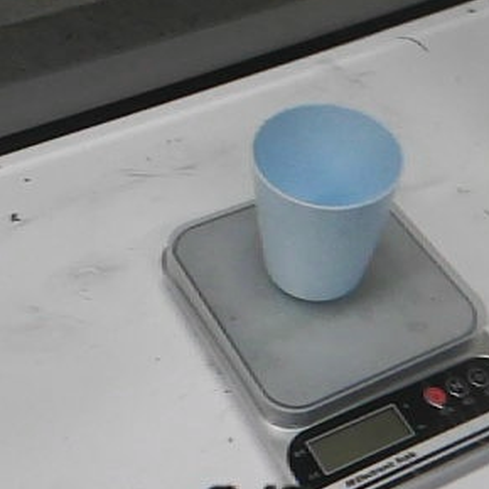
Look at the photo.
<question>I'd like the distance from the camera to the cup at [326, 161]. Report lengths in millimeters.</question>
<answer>439 millimeters or so.</answer>
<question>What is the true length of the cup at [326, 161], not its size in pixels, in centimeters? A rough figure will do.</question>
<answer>That's around 10 centimeters.</answer>
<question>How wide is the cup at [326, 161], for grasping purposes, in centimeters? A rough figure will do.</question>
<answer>I'd estimate 6 centimeters.</answer>
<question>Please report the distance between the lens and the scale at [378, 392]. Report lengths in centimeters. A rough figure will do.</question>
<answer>Estimated at 44 centimeters.</answer>
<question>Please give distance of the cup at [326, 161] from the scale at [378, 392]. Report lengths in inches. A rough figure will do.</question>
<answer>About 5 inches apart.</answer>
